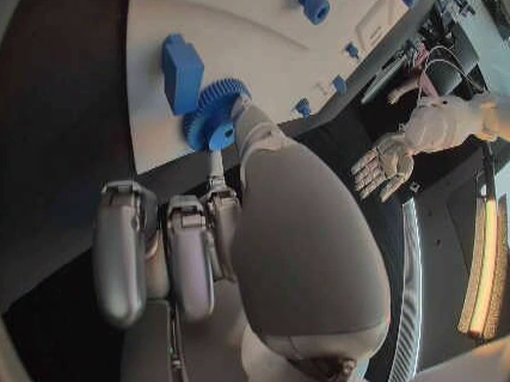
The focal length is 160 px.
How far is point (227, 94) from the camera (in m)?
0.108
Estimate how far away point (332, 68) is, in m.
0.217
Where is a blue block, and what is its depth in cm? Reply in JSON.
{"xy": [183, 67], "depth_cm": 5.4}
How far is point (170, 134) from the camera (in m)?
0.119
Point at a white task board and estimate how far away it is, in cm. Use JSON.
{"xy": [246, 10], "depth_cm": 6.6}
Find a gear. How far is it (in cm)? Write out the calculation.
Pixel: (210, 127)
Endpoints: (201, 149), (227, 79)
Span in the image = √((227 - 201)² + (149 - 79)²) = 75 px
Actual span ≈ 5.3 cm
Depth = focal length × actual span / span in the image = 160 × 5.3 / 75 = 11.3 cm
